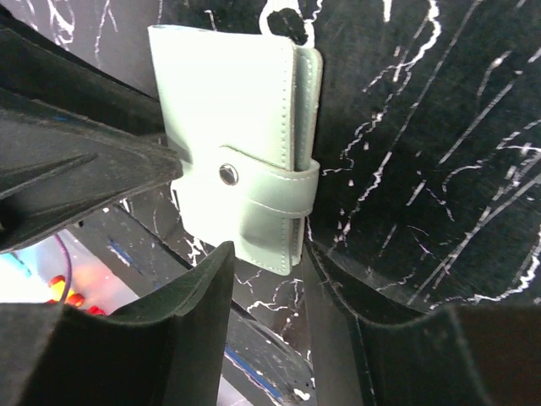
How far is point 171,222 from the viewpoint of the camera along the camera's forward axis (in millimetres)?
236

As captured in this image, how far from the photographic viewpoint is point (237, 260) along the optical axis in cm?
20.9

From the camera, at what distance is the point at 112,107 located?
15.7 cm

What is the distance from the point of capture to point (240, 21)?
12.6cm

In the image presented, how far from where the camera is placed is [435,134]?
0.341 feet

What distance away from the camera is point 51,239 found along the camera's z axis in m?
0.500

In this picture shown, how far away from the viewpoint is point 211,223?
174 millimetres

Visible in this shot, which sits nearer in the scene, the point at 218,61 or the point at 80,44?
the point at 218,61

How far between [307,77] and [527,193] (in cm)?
7.6

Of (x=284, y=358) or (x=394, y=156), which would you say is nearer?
(x=394, y=156)

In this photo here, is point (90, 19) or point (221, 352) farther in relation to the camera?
point (90, 19)

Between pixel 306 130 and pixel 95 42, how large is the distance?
145 mm

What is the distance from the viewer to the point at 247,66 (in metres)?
0.112

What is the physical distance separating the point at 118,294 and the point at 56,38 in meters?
0.305

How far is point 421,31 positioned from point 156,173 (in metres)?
0.111

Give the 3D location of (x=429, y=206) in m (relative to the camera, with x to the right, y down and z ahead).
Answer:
(0.056, 0.000, 0.117)

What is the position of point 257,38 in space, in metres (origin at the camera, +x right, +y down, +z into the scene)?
(-0.004, -0.054, 0.106)

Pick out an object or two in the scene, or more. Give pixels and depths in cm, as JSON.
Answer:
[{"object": "holder", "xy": [229, 110], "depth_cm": 12.5}]
